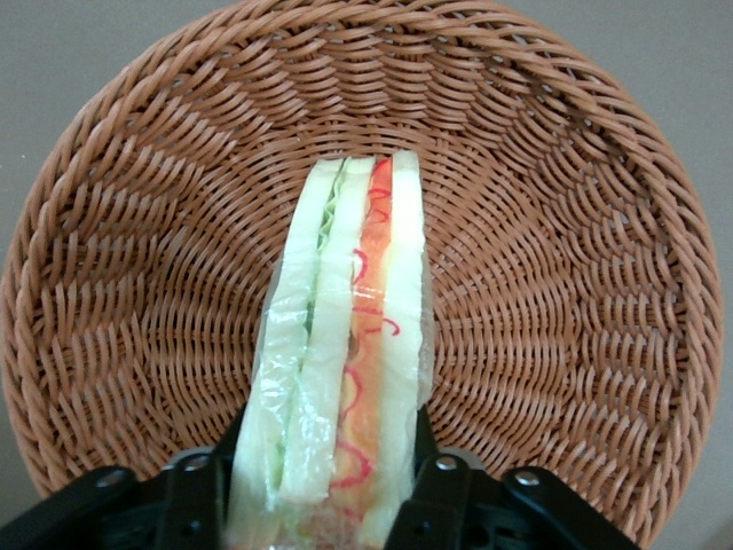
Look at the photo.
Find the distance between the spot at pixel column 691, row 62 and the spot at pixel column 362, row 429. Measure in centimeters. A rough figure will do.
24
From where the camera sits, does the spot at pixel column 268, row 22 lie nearer than the spot at pixel column 691, row 62?
Yes
Tell me the distance between the camera and the spot at pixel column 551, row 407. Measure in centimeters. A rough figure will do.
23
Which one is more in the foreground, the spot at pixel column 648, row 300 or the spot at pixel column 362, row 429?
spot at pixel column 362, row 429
quick q: the spot at pixel column 134, row 296 under 50 centimetres from the cam?
Yes
How far away does the spot at pixel column 494, row 242 sit from the point where this was shot? Measure in centimeters. A rough figure will do.
22
